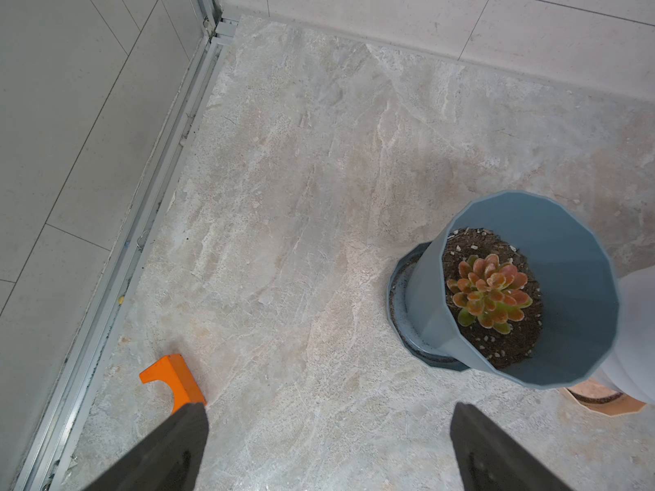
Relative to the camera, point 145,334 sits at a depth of 29.2 cm.
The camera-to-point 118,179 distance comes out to 35.3 cm.
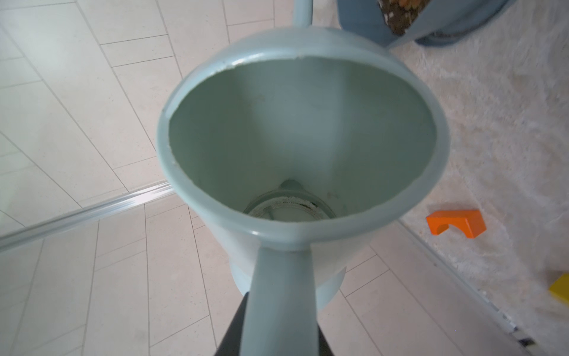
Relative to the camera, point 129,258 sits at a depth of 48.0 cm.
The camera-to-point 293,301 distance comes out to 4.4 cm.
